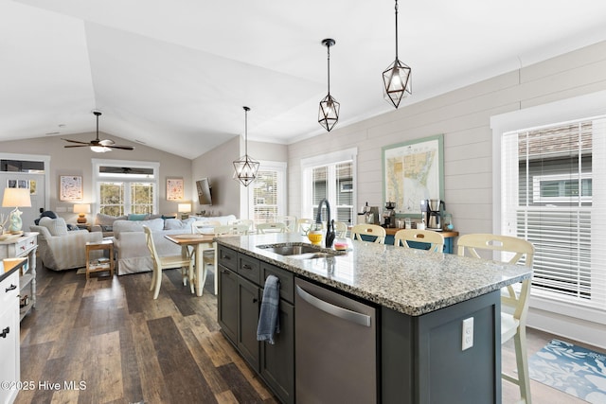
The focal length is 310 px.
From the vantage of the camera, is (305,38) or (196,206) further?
(196,206)

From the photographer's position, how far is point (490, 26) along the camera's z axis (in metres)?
2.62

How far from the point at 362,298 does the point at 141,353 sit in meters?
2.23

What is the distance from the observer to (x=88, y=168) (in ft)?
30.8

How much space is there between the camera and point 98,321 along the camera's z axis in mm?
3260

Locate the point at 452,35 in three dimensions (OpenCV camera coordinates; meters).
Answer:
(1.34, -1.50, 2.77)

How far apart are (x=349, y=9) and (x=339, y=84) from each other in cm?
152

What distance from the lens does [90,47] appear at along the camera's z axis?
4.09m

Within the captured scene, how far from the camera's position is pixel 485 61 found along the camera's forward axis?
3.21 metres

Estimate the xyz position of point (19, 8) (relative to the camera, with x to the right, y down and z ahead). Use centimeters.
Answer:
(-278, -190, 302)

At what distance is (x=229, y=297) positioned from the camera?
2.64 m

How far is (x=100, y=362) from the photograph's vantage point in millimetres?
2441

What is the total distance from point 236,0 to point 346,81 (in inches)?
71.4

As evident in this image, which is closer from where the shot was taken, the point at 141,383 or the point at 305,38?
the point at 141,383

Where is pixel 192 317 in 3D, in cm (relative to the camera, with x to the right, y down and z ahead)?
(-121, 127, 337)

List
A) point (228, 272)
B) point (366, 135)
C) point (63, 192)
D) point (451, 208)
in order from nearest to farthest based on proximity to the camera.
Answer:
point (228, 272) < point (451, 208) < point (366, 135) < point (63, 192)

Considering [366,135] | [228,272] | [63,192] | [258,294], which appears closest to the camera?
[258,294]

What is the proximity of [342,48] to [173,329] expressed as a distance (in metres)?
3.27

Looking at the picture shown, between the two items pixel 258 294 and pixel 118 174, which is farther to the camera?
pixel 118 174

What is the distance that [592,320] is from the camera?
2705mm

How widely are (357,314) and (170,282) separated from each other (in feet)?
14.1

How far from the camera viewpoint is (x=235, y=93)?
470cm

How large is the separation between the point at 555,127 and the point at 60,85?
7073mm
